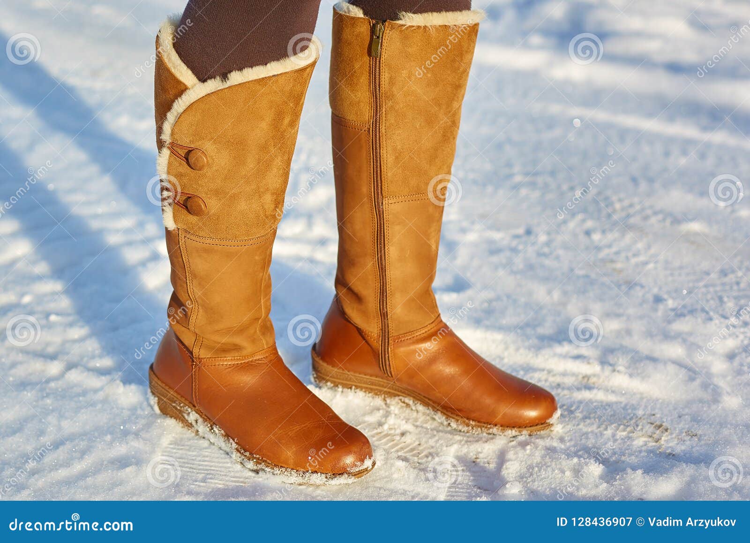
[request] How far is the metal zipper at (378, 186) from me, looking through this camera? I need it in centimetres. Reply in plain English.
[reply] In this image, the depth of the metal zipper at (378, 186) is roughly 105.6 cm.
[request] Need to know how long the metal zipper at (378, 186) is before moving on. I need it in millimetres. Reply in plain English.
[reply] A ruler laid along the metal zipper at (378, 186) would read about 335 mm.
